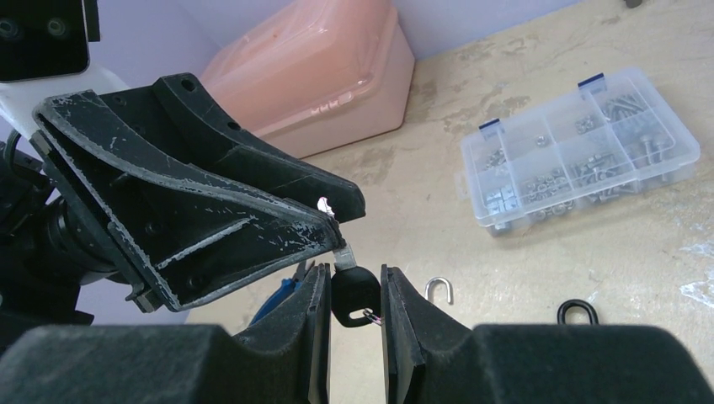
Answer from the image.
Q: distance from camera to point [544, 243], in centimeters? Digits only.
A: 38.3
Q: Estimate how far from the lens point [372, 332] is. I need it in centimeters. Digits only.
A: 44.5
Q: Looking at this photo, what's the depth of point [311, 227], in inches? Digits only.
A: 5.5
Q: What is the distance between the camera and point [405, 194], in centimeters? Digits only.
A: 54.0
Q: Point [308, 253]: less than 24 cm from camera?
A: Yes.
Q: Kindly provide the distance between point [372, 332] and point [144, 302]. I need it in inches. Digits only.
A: 12.8
